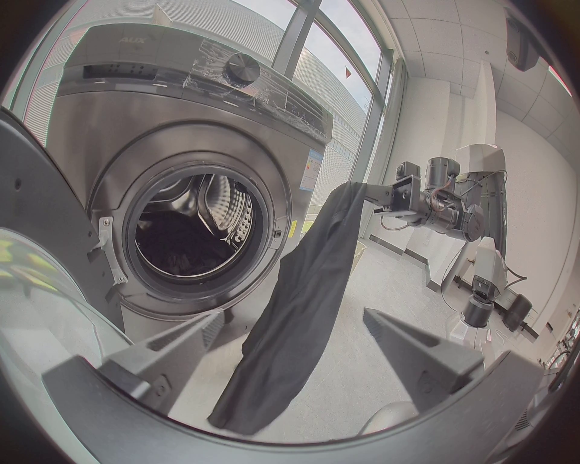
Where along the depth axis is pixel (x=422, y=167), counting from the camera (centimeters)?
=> 164.6 cm
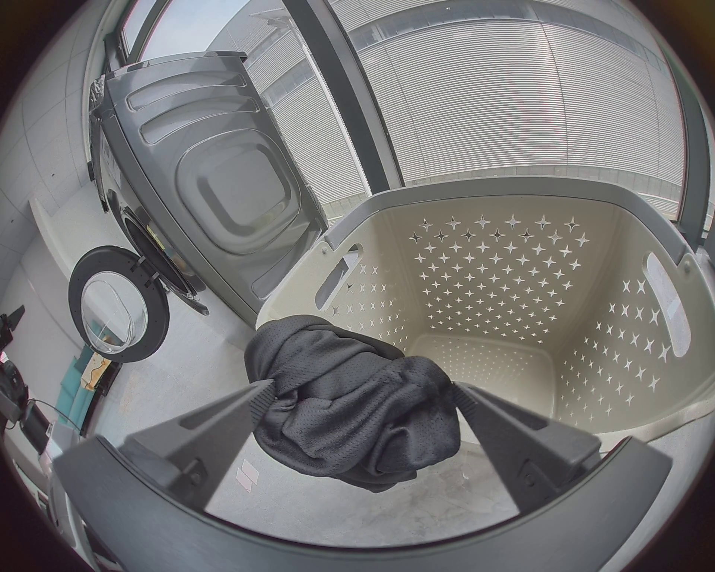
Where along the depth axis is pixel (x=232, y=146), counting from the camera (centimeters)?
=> 31.3 cm
